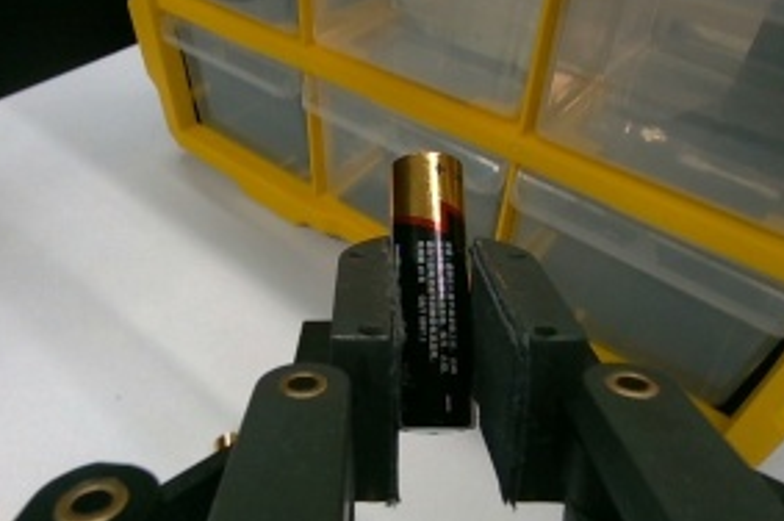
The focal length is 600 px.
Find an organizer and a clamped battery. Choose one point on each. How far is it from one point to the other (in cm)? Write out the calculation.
Organizer: at (682, 128), depth ≈ 20.3 cm
Clamped battery: at (433, 295), depth ≈ 8.7 cm
Offset across the image ≈ 10.6 cm
Depth offset = 20.3 - 8.7 = 11.6 cm
Total distance = √(offset across the image² + depth offset²) = √(10.6² + 11.6²) = 15.7 cm
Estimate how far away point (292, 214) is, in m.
0.37
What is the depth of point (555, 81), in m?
0.22
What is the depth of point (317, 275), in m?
0.35
